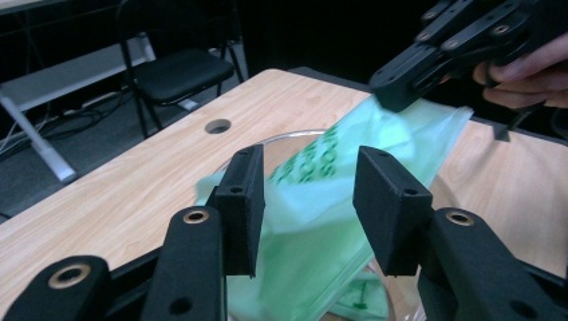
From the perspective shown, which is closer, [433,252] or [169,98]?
[433,252]

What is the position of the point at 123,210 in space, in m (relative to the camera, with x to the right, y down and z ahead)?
(-0.224, 0.070, 0.405)

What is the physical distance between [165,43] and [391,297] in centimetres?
206.5

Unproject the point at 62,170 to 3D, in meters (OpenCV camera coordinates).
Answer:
(-1.086, 0.047, 1.412)

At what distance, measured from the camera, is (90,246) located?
14.31 inches

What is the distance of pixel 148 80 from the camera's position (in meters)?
1.131

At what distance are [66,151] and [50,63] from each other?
19.52 inches

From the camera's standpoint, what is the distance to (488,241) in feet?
0.201

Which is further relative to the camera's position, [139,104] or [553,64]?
[139,104]

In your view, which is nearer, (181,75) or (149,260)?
(149,260)

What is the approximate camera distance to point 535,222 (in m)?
0.338

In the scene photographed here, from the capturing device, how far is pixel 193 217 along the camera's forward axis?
0.234 feet

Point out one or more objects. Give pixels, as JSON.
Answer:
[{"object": "film", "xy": [417, 134]}, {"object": "bag", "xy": [315, 221]}]

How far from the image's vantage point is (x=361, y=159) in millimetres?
97

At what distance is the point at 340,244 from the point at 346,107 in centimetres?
45.6

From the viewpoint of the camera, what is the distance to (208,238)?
0.062 metres

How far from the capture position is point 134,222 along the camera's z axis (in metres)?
0.387

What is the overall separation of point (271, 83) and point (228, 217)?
61.5 cm
